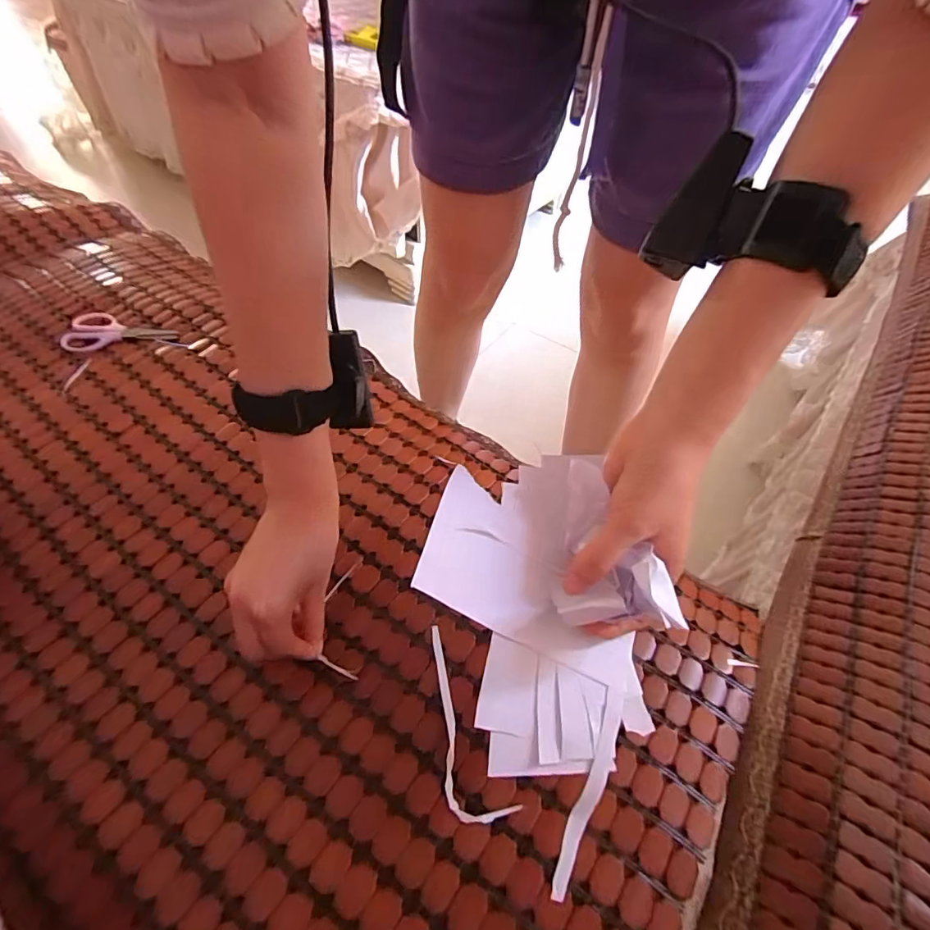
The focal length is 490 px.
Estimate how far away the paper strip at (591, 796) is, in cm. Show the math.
Endpoints: (620, 694), (557, 903)
True size ≈ 11.6 cm
Apparent size = √((620 − 557)² + (903 − 694)²) = 218 px
Depth = focal length × true size ÷ apparent size = 490 × 11.6 ÷ 218 = 26.1 cm
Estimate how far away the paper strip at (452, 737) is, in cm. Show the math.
Endpoints: (430, 628), (516, 813)
True size ≈ 13.6 cm
Apparent size = √((516 − 430)² + (813 − 628)²) = 204 px
Depth = focal length × true size ÷ apparent size = 490 × 13.6 ÷ 204 = 32.7 cm
